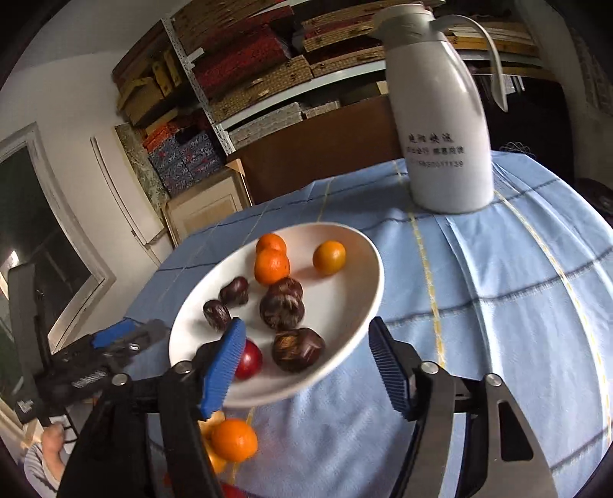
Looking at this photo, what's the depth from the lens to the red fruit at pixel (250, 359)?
180 mm
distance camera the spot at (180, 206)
1254 mm
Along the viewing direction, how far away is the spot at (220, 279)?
333 mm
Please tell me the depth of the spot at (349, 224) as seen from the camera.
358 mm
